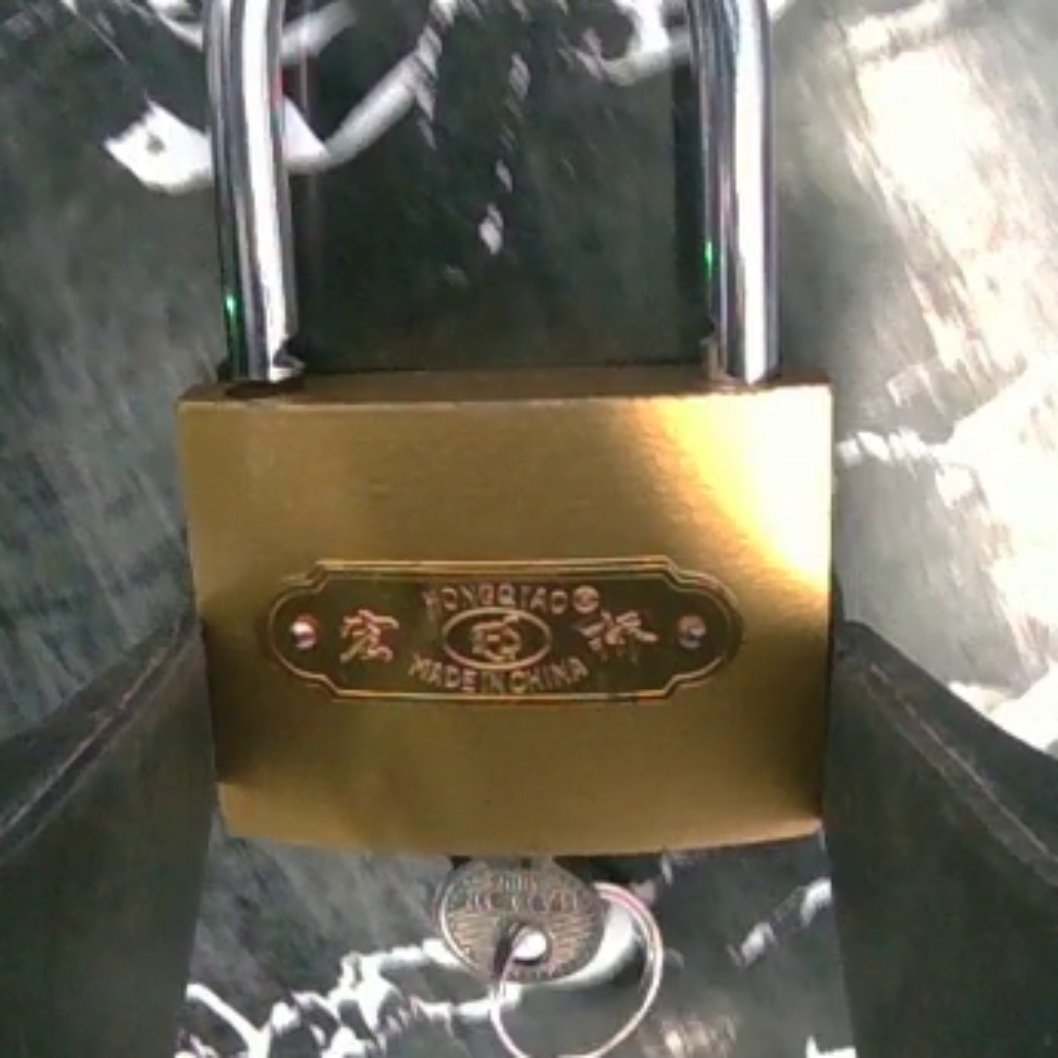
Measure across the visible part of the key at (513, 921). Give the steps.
Real size ≈ 2.1 cm
Endpoints: (437, 921), (608, 921)
Size in pixels = 608 − 437 = 171 px
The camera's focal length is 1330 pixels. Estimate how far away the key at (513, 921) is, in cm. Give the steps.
Depth = focal length × real size / size in pixels = 1330 × 2.1 / 171 = 16.3 cm
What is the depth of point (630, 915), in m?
0.164
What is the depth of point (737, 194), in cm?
13.2
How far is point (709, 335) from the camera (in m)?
0.138
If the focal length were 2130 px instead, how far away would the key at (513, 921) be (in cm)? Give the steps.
Depth = focal length × real size / size in pixels = 2130 × 2.1 / 171 = 26.2 cm
